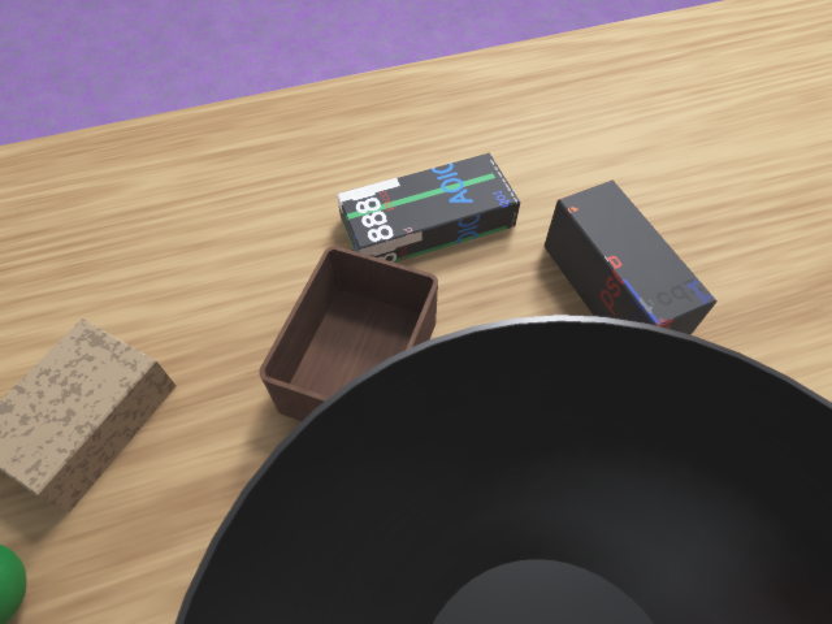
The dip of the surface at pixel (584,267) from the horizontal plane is 90 deg.
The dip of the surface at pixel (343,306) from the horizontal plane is 0 deg.
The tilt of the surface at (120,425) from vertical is 0 deg.
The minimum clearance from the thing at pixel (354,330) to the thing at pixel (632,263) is 73 millimetres.
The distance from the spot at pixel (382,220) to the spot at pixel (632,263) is 122 millimetres.
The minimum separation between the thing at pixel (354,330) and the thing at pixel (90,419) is 48 millimetres.
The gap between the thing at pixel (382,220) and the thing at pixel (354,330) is 12 millimetres.
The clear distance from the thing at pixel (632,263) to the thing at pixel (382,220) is 20 millimetres.
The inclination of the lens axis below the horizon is 58 deg.
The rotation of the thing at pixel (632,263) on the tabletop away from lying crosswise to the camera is 65 deg.
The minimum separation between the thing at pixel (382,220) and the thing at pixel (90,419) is 105 millimetres.
